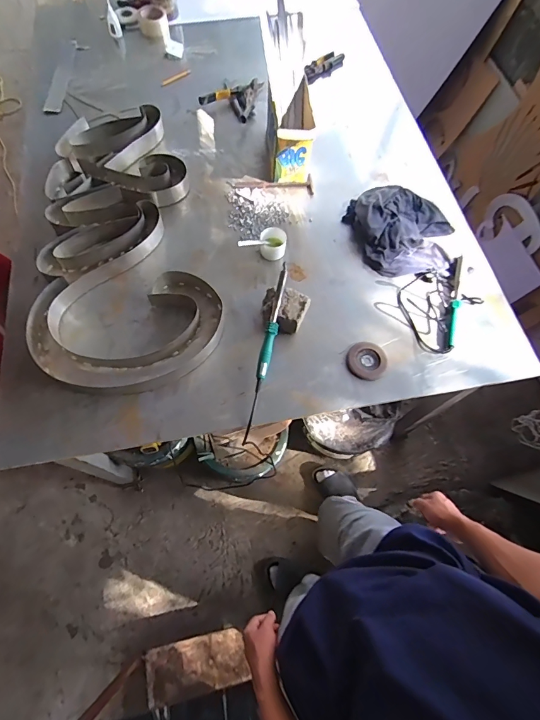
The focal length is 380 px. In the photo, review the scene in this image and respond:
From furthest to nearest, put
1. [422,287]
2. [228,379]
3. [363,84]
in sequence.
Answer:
[363,84] > [422,287] > [228,379]

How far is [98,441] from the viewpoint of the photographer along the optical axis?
792mm

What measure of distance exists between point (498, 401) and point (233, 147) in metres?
1.419

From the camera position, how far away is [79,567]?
137.8 cm

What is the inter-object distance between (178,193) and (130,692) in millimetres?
1547

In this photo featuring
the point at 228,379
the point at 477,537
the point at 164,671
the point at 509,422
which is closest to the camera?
the point at 477,537

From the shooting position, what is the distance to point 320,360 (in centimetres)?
89.2

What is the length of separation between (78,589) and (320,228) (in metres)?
1.462

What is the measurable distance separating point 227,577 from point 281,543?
22.5 cm

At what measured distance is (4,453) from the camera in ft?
2.502

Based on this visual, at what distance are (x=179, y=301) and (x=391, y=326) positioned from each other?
1.668 ft

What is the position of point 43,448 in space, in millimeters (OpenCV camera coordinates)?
(-461, 181, 780)

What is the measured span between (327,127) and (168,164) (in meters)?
0.540

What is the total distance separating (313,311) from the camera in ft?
3.030

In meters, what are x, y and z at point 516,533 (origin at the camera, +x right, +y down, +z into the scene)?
(0.872, 0.612, 1.352)

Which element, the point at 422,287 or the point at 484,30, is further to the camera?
the point at 484,30

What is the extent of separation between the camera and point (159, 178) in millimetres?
1073

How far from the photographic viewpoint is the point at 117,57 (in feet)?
4.481

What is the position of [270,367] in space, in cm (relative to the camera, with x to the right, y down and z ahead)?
(0.2, 1.8, 88.0)

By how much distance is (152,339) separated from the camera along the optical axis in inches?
35.30

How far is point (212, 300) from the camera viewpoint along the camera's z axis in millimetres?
931

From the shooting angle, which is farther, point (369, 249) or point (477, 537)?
point (369, 249)

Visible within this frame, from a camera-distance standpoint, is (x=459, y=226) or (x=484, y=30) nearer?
(x=459, y=226)
